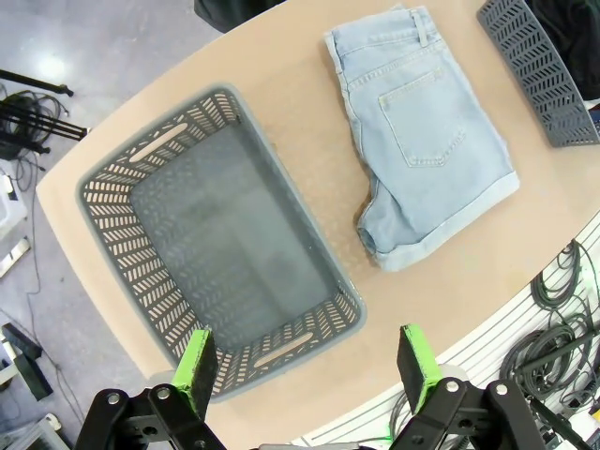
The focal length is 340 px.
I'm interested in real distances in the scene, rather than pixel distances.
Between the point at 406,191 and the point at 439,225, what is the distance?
0.233 feet

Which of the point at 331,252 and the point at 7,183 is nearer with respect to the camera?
the point at 331,252

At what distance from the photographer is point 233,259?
18.20 inches

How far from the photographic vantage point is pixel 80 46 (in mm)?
1256

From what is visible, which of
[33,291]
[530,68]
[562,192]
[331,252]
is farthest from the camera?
[33,291]

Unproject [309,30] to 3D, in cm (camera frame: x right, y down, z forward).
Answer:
(1.7, -29.0, 44.5)

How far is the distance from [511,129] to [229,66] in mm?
455

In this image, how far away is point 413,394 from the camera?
109 mm

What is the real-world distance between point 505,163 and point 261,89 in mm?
376

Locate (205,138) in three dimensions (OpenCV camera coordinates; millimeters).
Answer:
(-129, -122, 448)

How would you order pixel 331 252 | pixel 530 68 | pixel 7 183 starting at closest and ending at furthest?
pixel 331 252 → pixel 530 68 → pixel 7 183

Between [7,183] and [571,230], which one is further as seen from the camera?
[7,183]

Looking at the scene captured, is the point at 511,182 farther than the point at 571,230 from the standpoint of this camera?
No

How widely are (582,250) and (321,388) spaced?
70.7cm

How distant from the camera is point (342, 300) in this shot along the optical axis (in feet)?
1.415

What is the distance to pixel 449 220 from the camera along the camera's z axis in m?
0.448

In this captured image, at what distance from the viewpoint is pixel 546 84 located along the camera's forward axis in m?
0.395

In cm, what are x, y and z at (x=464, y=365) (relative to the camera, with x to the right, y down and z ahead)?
(36.5, 30.6, 64.1)

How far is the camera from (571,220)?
47.8 cm

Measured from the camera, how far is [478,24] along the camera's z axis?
448 mm

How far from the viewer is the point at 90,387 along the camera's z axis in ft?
4.580

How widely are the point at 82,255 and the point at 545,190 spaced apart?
775 millimetres

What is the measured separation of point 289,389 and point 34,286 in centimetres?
159.7
